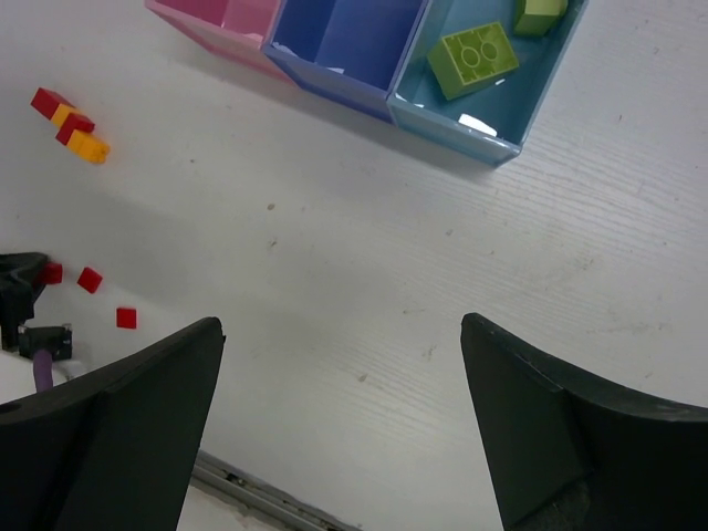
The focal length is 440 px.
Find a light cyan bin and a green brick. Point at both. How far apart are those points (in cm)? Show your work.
Light cyan bin: at (495, 113), depth ≈ 28.6 cm
Green brick: at (468, 60), depth ≈ 26.7 cm
Offset across the image ≈ 3.4 cm
Depth offset = 28.6 - 26.7 = 1.9 cm
Total distance = √(offset across the image² + depth offset²) = √(3.4² + 1.9²) = 3.9 cm
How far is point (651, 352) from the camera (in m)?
0.291
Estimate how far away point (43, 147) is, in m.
0.344
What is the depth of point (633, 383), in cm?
29.5
